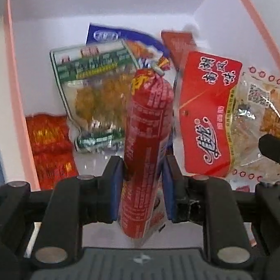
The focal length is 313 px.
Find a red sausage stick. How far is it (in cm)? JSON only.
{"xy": [146, 137], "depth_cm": 12.4}
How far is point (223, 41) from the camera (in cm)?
42.5
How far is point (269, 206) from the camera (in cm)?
8.0
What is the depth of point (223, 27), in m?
0.422
